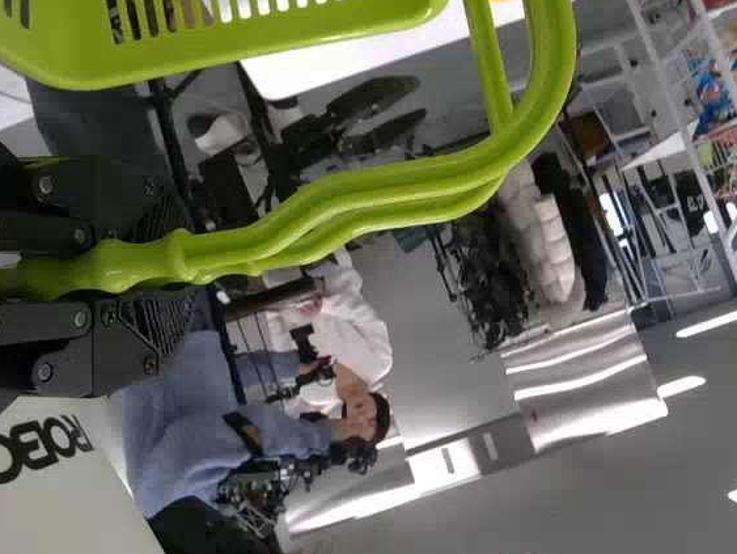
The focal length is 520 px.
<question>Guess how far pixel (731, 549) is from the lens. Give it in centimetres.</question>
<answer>246.8 cm</answer>
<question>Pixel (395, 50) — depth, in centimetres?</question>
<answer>93.6 cm</answer>
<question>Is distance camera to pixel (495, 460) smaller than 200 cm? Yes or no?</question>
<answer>no</answer>
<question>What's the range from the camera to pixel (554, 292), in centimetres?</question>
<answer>333.3 cm</answer>
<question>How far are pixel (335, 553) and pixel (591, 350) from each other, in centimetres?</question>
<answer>245.2 cm</answer>
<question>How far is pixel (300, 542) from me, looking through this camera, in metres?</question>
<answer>4.339 m</answer>
